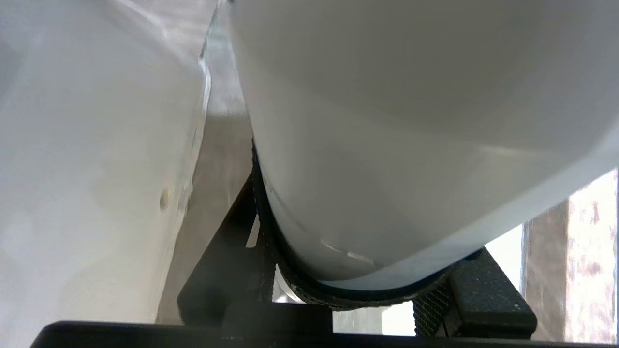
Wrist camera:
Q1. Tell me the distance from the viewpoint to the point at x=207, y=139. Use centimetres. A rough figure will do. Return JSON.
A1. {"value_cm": 30}

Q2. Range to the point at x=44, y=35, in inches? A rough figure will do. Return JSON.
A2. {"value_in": 11}

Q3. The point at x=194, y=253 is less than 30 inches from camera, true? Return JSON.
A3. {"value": true}

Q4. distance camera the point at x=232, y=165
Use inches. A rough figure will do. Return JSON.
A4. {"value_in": 12}

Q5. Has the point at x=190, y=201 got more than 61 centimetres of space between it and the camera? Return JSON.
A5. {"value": false}

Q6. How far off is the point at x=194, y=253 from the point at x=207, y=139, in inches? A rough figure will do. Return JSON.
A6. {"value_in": 4}

